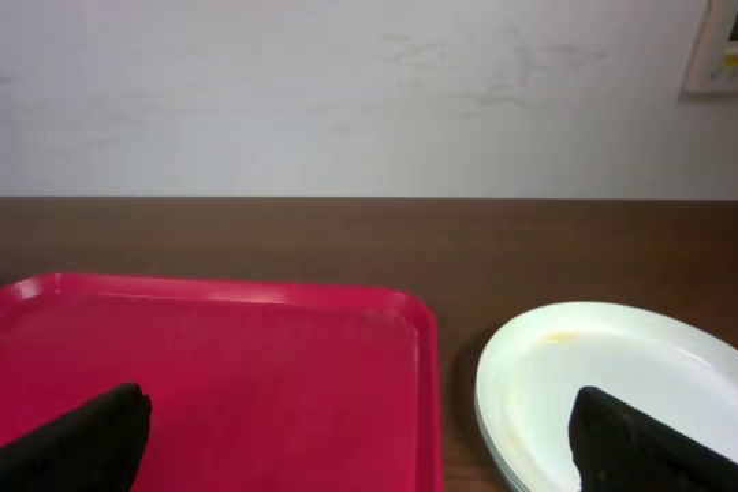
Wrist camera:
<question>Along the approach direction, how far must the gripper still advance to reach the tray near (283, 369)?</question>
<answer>About 7.6 inches.</answer>
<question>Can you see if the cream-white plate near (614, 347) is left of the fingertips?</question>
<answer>No.</answer>
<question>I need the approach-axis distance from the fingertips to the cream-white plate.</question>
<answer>About 7.8 inches.</answer>
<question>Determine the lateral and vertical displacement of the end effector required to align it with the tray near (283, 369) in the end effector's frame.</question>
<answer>2.2 inches to the left, 6.1 inches down.</answer>
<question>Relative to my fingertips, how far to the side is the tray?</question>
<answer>2.2 inches to the left.</answer>
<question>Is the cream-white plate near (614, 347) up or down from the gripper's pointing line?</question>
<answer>Down.</answer>
